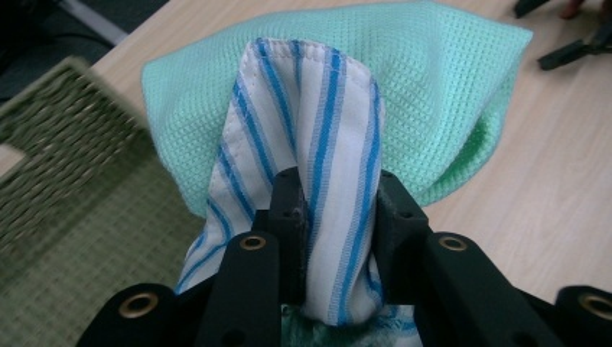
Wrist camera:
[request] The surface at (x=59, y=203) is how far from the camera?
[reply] 32.4 cm.
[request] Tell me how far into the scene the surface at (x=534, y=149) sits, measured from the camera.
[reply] 32.3 cm.
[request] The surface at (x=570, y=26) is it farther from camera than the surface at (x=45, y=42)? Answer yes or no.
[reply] No.
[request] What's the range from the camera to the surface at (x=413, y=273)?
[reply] 7.8 cm.
